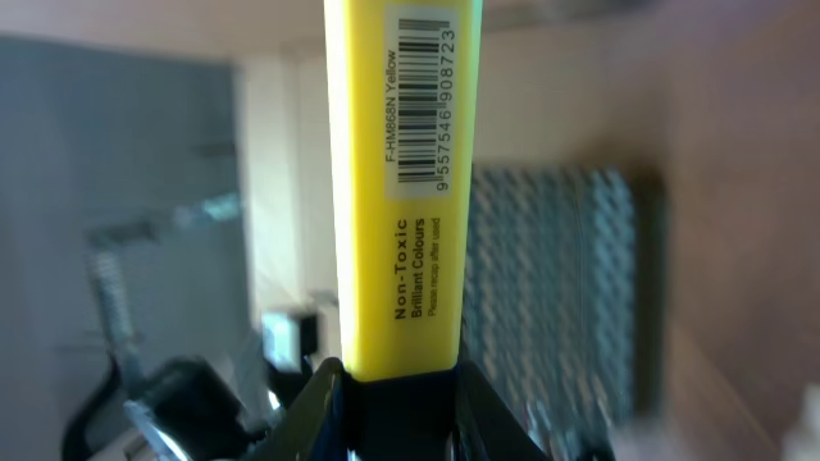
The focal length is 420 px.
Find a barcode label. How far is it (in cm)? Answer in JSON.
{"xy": [419, 26], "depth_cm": 6.8}
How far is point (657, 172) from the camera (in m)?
0.521
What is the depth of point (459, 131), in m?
0.074
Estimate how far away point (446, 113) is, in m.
0.072
